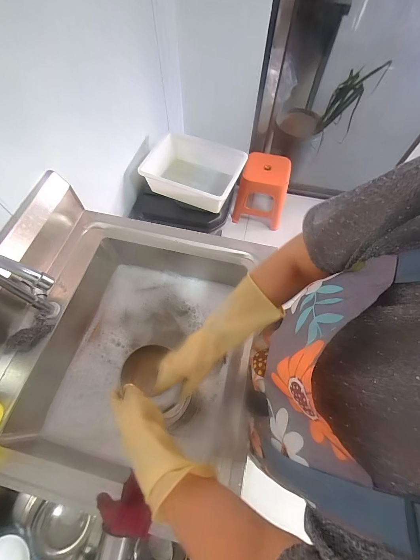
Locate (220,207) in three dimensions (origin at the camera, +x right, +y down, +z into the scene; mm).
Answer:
(40, -289, 1017)

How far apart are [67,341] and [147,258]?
348mm

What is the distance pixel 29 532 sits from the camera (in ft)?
1.75

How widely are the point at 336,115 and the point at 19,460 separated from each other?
6.520ft

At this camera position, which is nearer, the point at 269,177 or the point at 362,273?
the point at 362,273

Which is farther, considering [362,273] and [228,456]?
[228,456]

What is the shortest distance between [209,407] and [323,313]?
512 mm

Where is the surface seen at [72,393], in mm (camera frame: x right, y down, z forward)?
(-354, 292, 655)

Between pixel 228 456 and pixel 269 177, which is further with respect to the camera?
pixel 269 177

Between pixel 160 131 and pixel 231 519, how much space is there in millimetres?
1306

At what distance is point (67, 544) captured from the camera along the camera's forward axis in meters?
0.52

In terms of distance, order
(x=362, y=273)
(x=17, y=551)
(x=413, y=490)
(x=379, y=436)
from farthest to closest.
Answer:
(x=17, y=551)
(x=362, y=273)
(x=379, y=436)
(x=413, y=490)

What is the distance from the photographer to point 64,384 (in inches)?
26.30

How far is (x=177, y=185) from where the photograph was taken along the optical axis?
0.94 metres

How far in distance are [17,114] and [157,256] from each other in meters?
0.85

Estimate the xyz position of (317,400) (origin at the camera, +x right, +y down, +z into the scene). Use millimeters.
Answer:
(94, 106, 224)

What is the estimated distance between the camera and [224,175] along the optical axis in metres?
1.10

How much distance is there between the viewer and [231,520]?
272mm

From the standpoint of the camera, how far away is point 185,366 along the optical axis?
16.86 inches

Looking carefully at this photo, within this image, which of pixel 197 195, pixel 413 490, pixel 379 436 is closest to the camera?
pixel 413 490

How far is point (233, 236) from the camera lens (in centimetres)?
169.3

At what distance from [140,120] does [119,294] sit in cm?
79.7

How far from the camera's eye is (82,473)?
46.3cm
